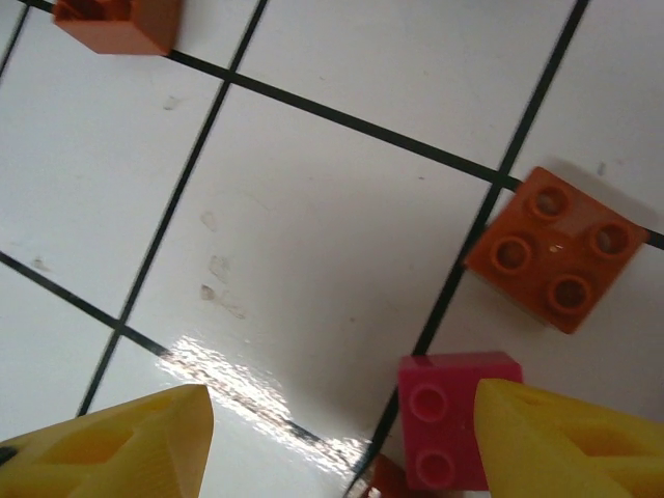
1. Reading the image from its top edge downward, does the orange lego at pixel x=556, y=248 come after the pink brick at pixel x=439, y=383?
no
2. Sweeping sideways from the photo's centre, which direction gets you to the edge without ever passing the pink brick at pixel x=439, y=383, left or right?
left
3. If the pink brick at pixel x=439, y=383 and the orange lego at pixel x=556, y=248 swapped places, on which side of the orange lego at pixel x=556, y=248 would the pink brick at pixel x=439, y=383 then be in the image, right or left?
right
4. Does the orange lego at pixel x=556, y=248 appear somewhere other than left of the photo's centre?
yes
